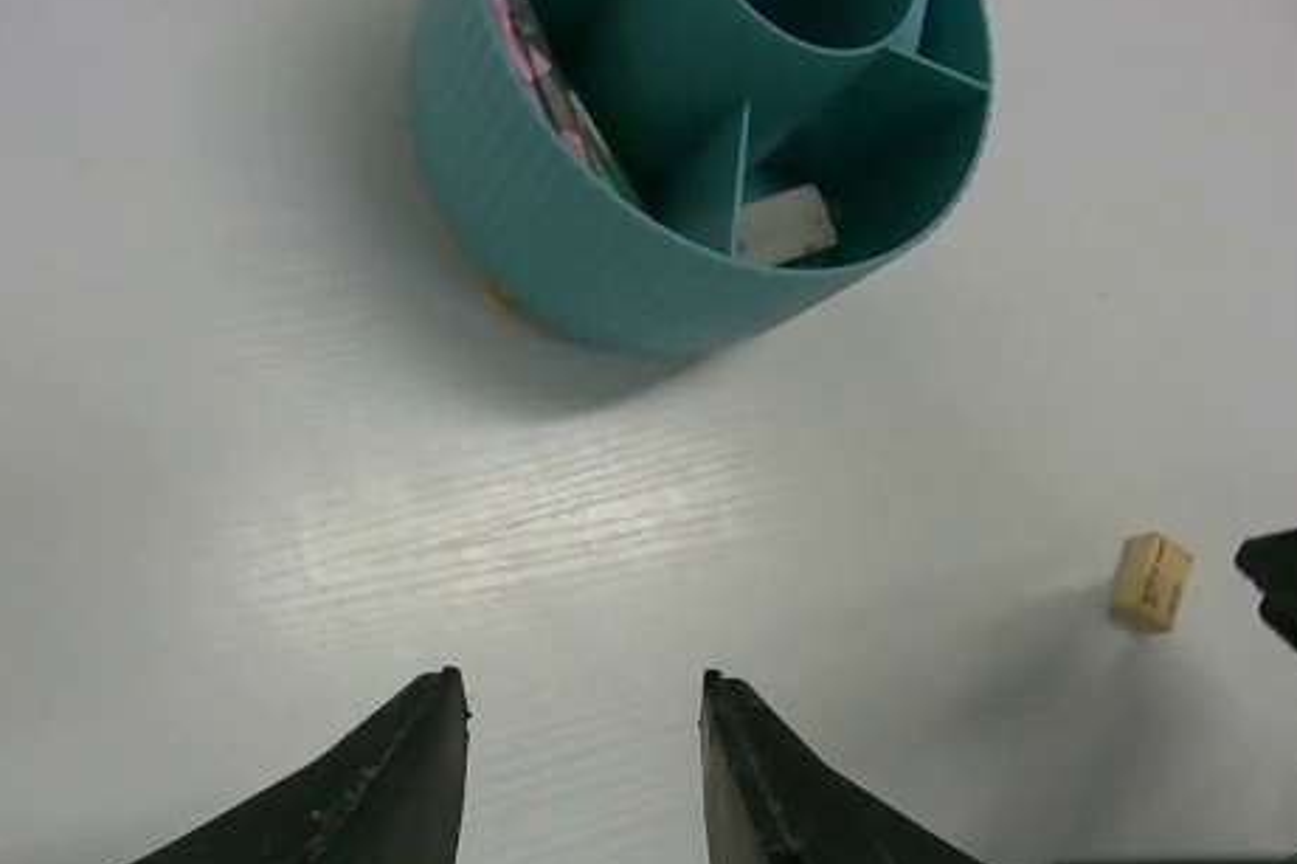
To grasp the small tan block located at [1154, 564], what opening width is needed?
1.1 inches
distance from camera to the round teal plastic desk organiser located at [721, 105]?
10.6 inches
If I'm looking through this camera, how far away is the small tan block located at [1154, 564]?
16.4 inches
